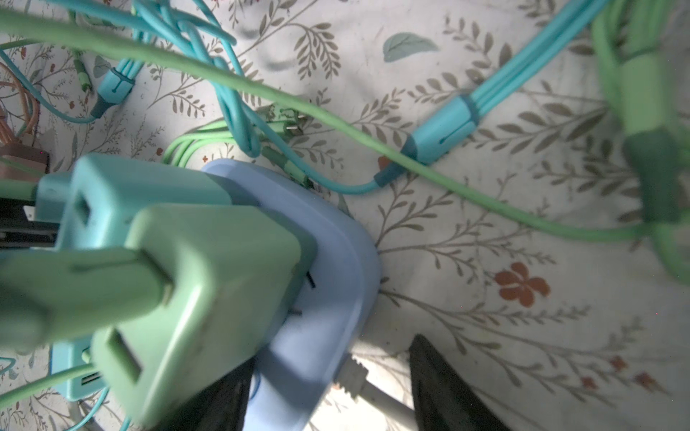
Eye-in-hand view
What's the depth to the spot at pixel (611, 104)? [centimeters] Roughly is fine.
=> 8
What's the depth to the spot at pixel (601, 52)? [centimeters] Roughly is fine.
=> 7
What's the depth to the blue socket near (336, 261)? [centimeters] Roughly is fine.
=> 8
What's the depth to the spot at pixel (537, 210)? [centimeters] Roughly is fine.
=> 8
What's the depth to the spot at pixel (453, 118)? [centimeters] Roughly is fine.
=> 8
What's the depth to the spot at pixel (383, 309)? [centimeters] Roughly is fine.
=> 11
